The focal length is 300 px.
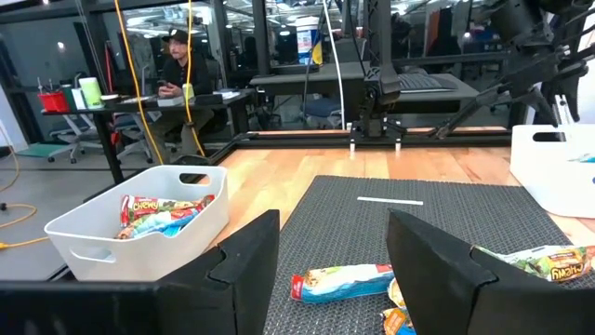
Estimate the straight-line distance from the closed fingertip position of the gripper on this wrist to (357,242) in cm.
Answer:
30.5

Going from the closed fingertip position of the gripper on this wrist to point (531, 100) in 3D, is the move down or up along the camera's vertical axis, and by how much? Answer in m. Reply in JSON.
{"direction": "up", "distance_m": 0.132}

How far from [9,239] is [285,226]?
2752 mm

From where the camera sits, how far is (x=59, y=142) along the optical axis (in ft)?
12.33

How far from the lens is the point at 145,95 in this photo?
2.39 meters

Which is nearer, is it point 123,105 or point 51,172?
point 123,105

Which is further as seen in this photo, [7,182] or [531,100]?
[7,182]

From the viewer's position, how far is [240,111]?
248.7 cm

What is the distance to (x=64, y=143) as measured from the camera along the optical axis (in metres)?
3.75

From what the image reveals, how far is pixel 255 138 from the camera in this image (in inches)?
33.99

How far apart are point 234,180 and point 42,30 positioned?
13.973ft

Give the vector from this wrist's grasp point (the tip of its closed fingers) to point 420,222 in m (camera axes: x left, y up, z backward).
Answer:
(-0.026, 0.003, 0.019)

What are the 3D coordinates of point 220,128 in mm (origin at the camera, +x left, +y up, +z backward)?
(744, 391, -2823)

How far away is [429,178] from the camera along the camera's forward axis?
562 millimetres

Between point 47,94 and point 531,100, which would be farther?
point 47,94

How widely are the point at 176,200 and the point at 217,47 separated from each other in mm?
3183

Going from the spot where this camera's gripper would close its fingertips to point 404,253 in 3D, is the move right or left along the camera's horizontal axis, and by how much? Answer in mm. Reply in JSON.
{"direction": "right", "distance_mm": 20}

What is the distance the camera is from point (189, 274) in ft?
0.20

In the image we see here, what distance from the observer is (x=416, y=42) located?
113.65 inches

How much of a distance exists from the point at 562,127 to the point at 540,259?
1.162 feet

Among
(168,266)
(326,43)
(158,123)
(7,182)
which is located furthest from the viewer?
(7,182)

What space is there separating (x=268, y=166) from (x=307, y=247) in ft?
1.07

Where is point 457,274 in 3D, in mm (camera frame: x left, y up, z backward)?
(-33, -22, -62)

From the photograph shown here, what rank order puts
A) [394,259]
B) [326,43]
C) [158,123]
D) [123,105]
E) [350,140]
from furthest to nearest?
1. [158,123]
2. [123,105]
3. [326,43]
4. [350,140]
5. [394,259]

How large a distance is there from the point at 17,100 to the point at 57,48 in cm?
85.5

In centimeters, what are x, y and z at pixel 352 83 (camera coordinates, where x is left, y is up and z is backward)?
(-16.9, 28.0, -96.6)

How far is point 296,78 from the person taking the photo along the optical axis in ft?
3.58
